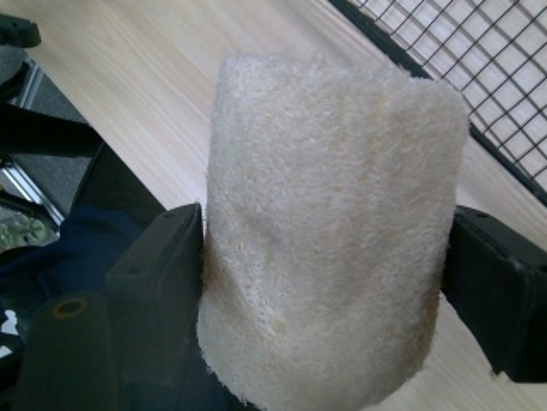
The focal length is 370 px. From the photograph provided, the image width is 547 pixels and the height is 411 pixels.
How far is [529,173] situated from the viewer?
0.205 meters

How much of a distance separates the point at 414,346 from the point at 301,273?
35 mm

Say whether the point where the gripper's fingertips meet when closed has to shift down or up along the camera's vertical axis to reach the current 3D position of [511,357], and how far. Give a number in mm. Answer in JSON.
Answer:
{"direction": "down", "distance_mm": 23}

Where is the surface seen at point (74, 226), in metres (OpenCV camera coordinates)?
(-0.236, 0.025, 0.448)

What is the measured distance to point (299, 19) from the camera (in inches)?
9.61

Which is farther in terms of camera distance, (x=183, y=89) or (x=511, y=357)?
(x=183, y=89)

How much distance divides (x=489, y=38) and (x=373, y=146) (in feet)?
0.615

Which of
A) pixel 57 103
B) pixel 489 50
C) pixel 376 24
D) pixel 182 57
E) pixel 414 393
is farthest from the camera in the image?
pixel 57 103

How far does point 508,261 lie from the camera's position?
69 mm

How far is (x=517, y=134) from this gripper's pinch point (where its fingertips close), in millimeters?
162

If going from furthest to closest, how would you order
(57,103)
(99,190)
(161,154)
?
(57,103), (99,190), (161,154)

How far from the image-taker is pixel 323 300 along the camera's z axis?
7.6 cm

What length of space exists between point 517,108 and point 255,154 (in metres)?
0.195

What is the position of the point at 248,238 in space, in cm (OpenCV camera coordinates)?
(-0.5, 0.7, 7.8)

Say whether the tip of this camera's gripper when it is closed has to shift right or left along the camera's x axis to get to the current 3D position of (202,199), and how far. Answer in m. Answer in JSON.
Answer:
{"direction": "left", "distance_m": 0.069}

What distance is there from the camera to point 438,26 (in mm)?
211

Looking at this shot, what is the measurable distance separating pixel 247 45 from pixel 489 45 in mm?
154

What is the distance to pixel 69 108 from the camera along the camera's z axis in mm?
1227

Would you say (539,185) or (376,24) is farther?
(376,24)

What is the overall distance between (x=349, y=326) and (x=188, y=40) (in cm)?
26.5

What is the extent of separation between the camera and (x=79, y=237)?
423 mm

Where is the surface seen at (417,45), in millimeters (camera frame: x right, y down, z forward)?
(86, -95, 217)

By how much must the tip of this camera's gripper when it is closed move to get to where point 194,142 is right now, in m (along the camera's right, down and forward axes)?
(-0.075, -0.056, 0.183)

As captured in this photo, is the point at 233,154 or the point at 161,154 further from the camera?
the point at 161,154

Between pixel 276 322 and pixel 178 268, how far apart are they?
24mm

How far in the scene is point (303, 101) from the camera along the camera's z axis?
66 millimetres

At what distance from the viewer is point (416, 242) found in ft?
0.253
